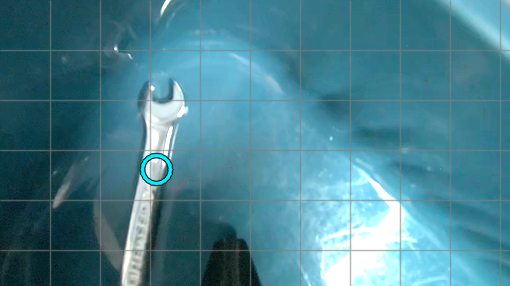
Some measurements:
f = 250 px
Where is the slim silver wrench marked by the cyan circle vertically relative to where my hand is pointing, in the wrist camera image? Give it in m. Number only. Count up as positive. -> 0.026
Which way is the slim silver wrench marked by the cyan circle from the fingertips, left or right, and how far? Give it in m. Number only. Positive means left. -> 0.030
